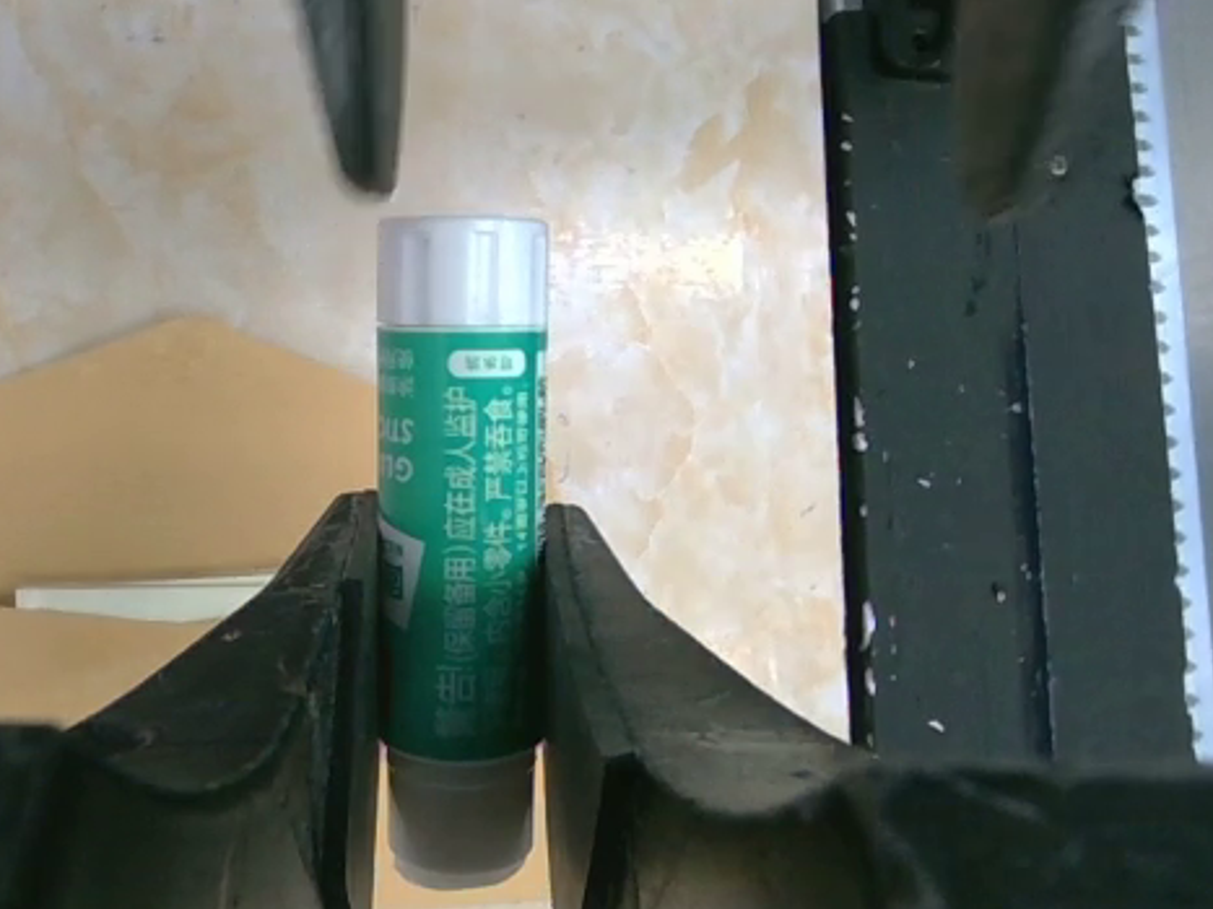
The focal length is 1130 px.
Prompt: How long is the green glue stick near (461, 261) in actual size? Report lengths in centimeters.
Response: 7.4 centimeters

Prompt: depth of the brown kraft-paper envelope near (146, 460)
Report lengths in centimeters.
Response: 32.1 centimeters

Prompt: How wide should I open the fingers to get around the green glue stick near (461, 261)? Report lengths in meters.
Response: 0.017 meters

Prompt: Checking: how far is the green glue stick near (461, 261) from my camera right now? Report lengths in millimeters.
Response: 119 millimeters

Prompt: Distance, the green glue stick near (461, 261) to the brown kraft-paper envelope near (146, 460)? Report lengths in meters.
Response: 0.223 meters

